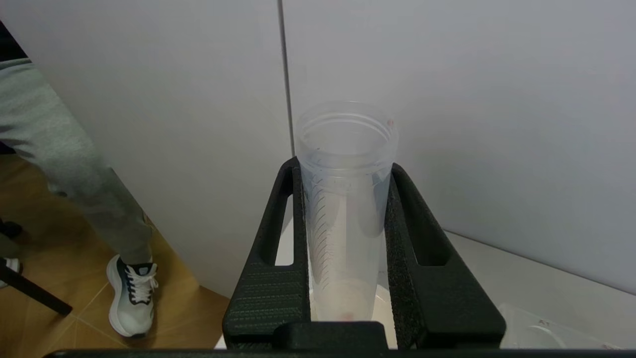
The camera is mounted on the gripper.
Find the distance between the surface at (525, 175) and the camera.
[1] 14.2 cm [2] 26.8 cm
[2] 26.8 cm
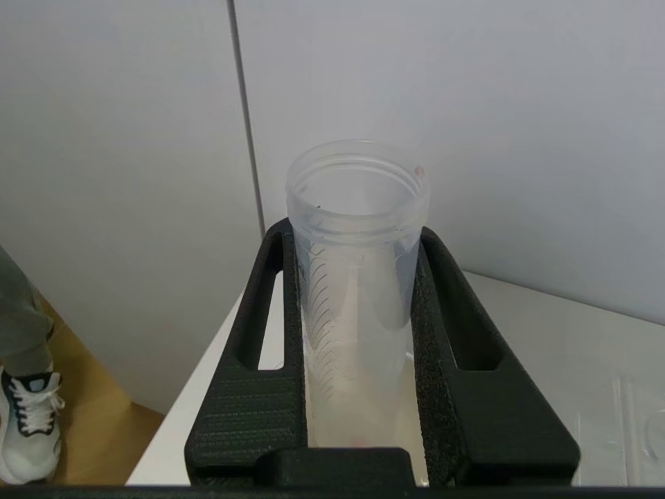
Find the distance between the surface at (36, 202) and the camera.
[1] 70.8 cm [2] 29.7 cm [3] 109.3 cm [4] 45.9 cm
[4] 45.9 cm
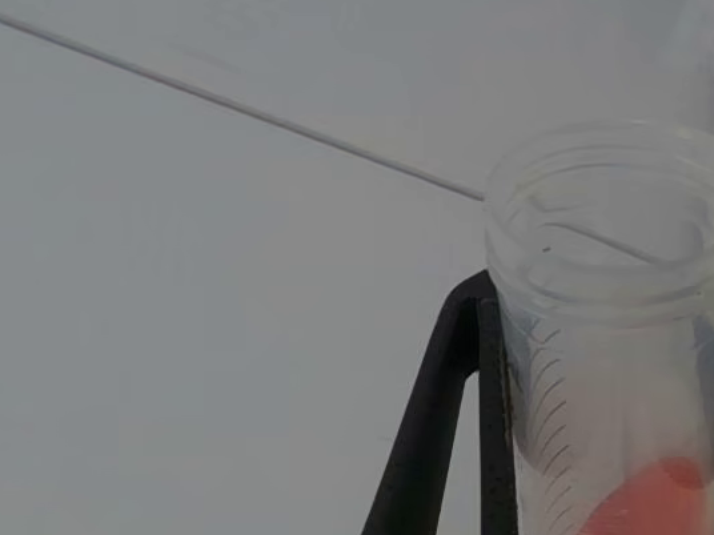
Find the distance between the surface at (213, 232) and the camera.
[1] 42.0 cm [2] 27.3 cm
[1] 42.0 cm
